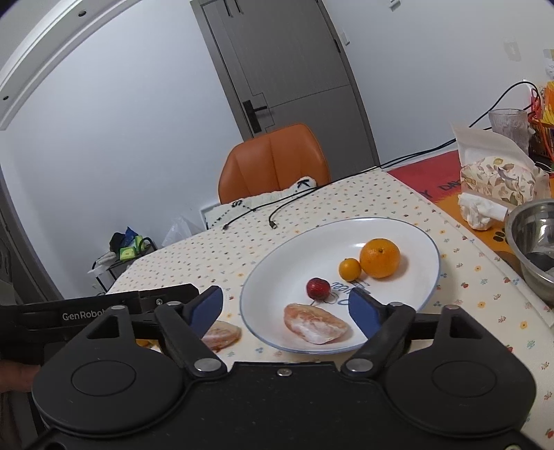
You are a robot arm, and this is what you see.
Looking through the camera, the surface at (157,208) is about 1.8 meters away.
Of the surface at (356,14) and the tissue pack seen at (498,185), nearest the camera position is the tissue pack seen at (498,185).
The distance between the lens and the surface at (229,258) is 0.5 meters.
